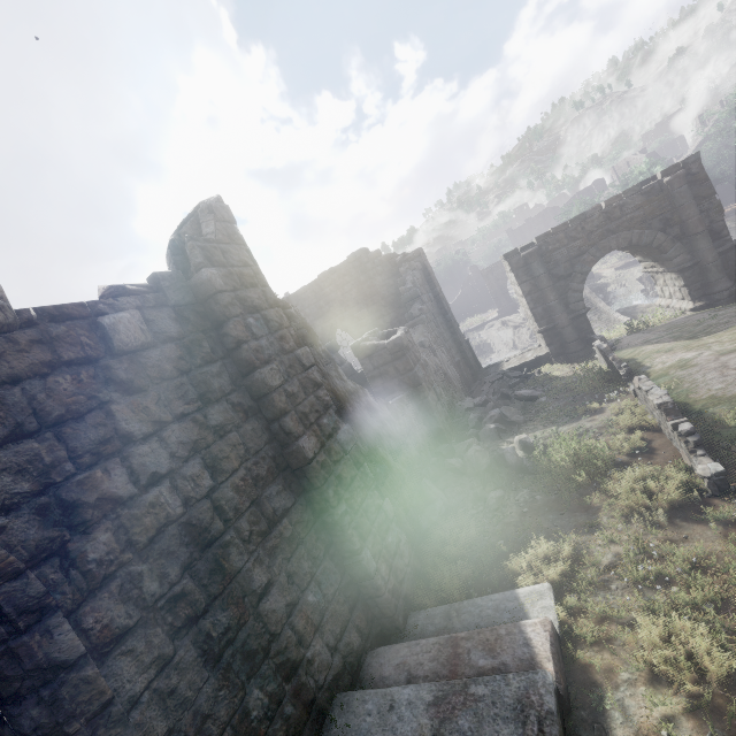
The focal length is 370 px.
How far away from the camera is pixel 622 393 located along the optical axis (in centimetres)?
960

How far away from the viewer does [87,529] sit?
285 centimetres

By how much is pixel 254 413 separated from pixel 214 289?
166 cm

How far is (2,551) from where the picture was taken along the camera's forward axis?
93.8 inches

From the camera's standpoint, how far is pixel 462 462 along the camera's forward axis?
859 cm

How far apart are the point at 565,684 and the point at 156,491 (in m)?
4.27

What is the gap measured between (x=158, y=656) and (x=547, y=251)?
695 inches

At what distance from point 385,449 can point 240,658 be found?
4.44 meters

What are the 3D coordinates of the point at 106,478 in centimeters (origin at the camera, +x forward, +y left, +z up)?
(309, 220, -93)

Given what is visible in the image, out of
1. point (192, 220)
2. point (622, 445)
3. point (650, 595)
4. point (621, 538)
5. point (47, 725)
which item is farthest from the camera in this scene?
point (622, 445)

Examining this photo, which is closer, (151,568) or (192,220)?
(151,568)

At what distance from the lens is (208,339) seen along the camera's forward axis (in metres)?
4.68

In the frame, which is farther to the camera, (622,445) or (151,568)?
(622,445)

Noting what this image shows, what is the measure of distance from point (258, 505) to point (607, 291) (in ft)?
145

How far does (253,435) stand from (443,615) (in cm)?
357

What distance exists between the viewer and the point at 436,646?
4352mm

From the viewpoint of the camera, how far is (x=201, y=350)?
178 inches

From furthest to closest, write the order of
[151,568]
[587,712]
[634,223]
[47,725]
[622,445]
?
[634,223], [622,445], [587,712], [151,568], [47,725]

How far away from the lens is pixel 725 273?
14477mm

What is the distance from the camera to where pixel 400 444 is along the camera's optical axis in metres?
8.28

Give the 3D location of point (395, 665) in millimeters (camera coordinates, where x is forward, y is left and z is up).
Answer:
(4418, -324, -3569)

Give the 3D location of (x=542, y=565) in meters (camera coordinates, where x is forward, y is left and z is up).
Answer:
(5.06, -2.39, -2.71)

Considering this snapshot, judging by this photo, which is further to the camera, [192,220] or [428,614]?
[192,220]
